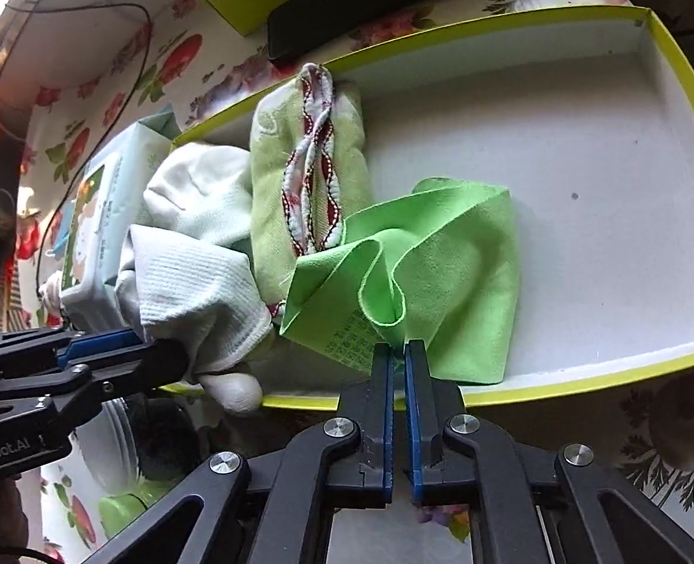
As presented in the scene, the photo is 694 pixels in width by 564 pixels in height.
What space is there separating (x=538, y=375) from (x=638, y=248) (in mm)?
66

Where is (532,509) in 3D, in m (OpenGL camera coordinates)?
(0.032, -0.043, -0.051)

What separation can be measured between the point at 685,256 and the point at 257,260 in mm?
180

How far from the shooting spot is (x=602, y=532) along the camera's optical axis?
0.04 metres

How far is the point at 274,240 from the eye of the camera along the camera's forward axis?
0.15 meters

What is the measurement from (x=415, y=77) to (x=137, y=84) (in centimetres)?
38.0

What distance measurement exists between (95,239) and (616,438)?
282mm

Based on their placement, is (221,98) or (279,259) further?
(221,98)

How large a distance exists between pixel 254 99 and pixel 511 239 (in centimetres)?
14.9

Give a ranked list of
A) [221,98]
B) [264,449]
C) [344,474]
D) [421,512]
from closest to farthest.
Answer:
[344,474]
[421,512]
[264,449]
[221,98]

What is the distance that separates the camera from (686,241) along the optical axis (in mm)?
98

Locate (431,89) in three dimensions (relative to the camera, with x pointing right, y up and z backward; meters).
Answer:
(0.041, 0.099, -0.164)

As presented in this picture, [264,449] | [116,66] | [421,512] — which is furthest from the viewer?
[116,66]

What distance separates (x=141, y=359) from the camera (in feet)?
0.43

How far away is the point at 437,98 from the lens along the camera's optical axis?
16.2 cm

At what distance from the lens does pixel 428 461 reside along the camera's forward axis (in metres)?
0.07

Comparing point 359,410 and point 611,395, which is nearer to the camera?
point 359,410

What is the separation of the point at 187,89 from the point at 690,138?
36.9 cm

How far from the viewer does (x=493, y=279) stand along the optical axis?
12.4cm

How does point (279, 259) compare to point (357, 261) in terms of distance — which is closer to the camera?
point (357, 261)

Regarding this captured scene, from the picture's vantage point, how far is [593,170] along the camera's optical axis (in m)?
0.12

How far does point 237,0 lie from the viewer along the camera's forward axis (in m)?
0.22

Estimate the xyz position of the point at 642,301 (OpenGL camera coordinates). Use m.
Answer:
(0.114, -0.010, -0.107)
